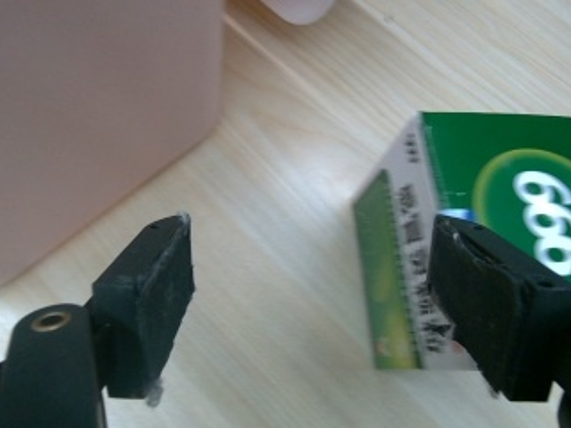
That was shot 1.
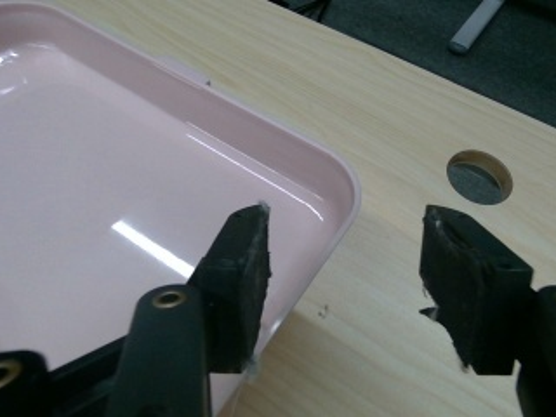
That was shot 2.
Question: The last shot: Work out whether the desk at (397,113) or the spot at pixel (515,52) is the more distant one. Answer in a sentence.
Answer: In terms of distance to the camera, between the desk at (397,113) and the spot at pixel (515,52) the larger belongs to the spot at pixel (515,52).

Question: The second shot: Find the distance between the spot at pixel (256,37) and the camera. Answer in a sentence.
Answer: From the lens, the spot at pixel (256,37) is about 35.0 cm away.

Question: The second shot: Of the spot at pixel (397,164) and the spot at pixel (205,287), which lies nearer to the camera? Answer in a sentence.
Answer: The nearer to the camera, of the spot at pixel (397,164) and the spot at pixel (205,287), is the spot at pixel (205,287).

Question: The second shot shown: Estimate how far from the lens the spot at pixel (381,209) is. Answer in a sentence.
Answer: The spot at pixel (381,209) lies at roughly 25.7 cm from the camera.

